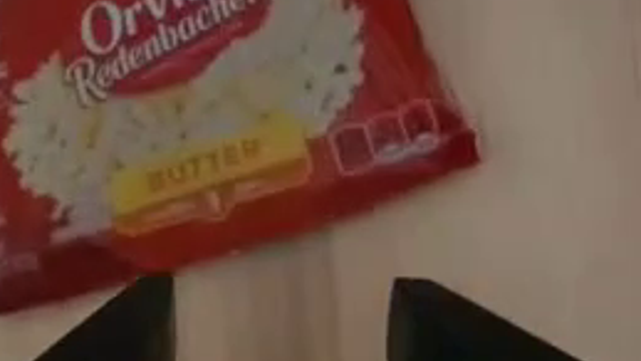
When the surface at (179, 201) and the surface at (476, 332) are compared by distance to the camera, the closer is the surface at (476, 332).
Going straight from the surface at (87, 196) to the surface at (476, 332) covers 18.0 cm.
A straight line from the surface at (580, 208) to the surface at (263, 107) would be 9.7 cm long.
